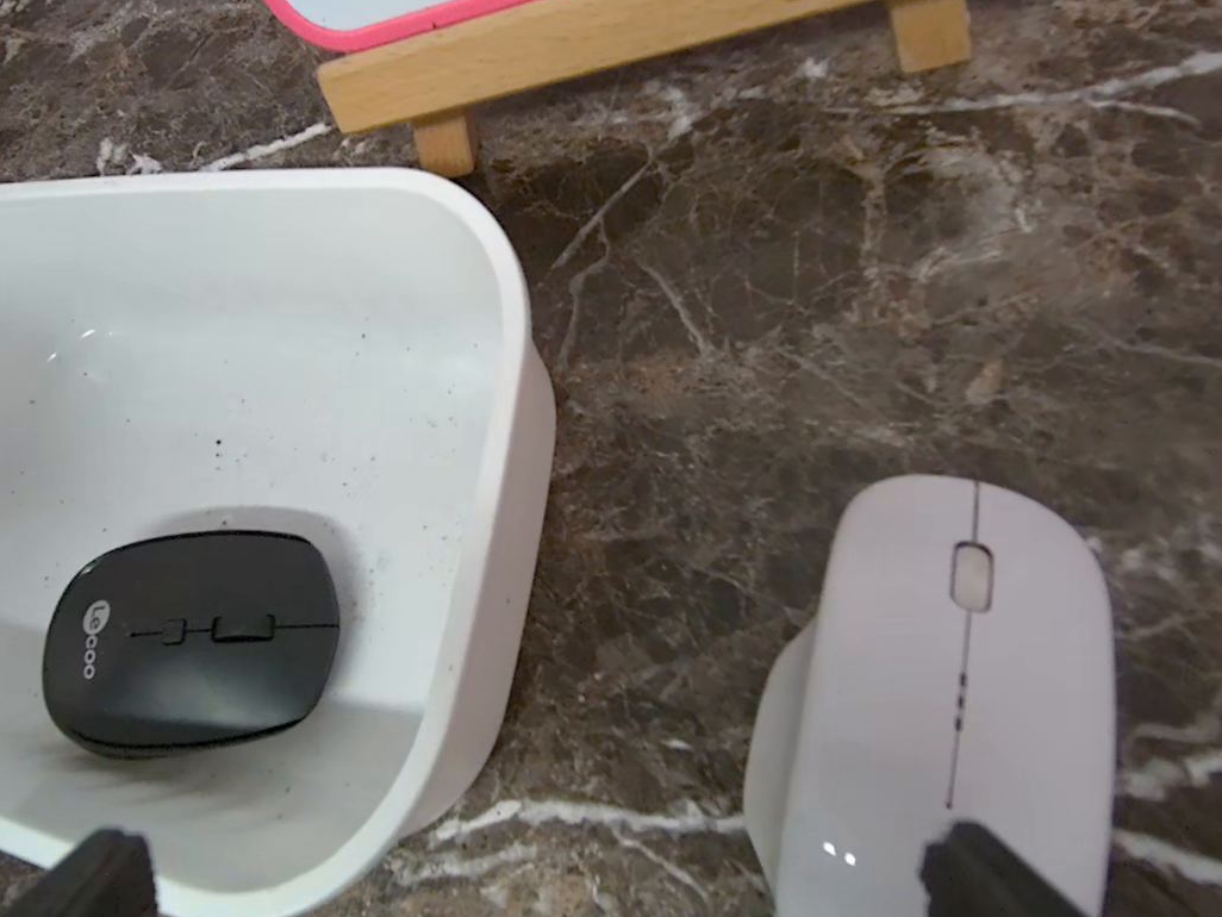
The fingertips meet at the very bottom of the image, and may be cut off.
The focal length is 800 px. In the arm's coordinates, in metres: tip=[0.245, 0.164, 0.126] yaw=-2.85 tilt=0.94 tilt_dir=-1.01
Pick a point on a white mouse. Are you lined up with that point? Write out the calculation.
White mouse: pixel (947, 731)
Going straight down, the gripper lands at: (689, 847)
Gap right in the picture ≈ 0.058 m
Gap up in the picture ≈ 0.021 m
Picture right, in the arm's axes = (cos(yaw), sin(yaw)) = (cos(-2.85), sin(-2.85)) = (-0.958, -0.287)
Picture up, in the arm's axes = (-sin(yaw), cos(yaw)) = (0.287, -0.958)
Move = gap right × picture right + gap up × picture up = 0.058 × (-0.958, -0.287) + 0.021 × (0.287, -0.958) = (-0.050, -0.037) m
Target = tip + move = (0.245, 0.164) + (-0.050, -0.037) = (0.195, 0.127) m
Distance to move = √((-0.050)² + (-0.037)²) = 0.062 m
Lined up (within 0.02 m)? 0.062 ≥ 0.02, so no
